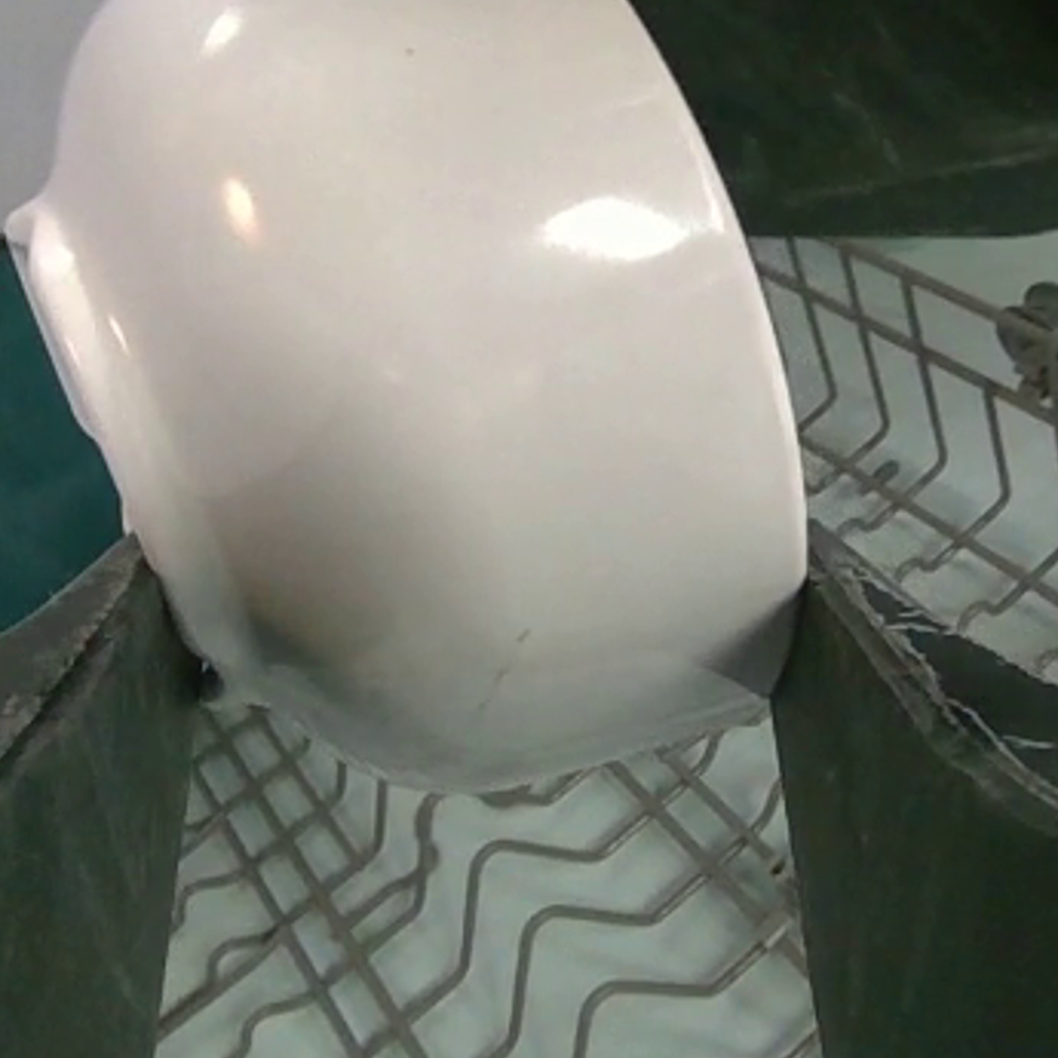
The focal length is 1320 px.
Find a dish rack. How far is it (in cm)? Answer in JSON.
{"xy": [446, 952], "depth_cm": 41.4}
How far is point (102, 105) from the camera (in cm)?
11.8
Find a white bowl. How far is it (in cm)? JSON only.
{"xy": [384, 253], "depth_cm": 10.5}
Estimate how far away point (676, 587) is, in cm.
11.5
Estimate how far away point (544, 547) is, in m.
0.11
